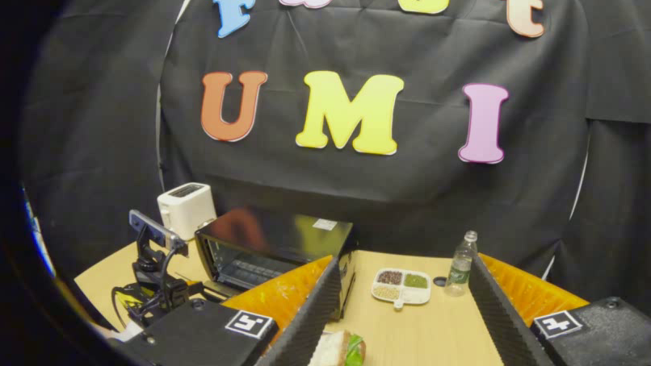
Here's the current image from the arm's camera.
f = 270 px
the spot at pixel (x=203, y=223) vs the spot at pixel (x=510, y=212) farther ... The spot at pixel (x=203, y=223).
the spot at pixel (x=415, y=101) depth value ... 30.9 inches.
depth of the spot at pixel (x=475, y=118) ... 28.5 inches.
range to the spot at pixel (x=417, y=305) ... 22.2 inches.
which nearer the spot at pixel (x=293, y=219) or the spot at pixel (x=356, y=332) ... The spot at pixel (x=356, y=332).
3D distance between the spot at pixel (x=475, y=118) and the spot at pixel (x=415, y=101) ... 8.5 inches.
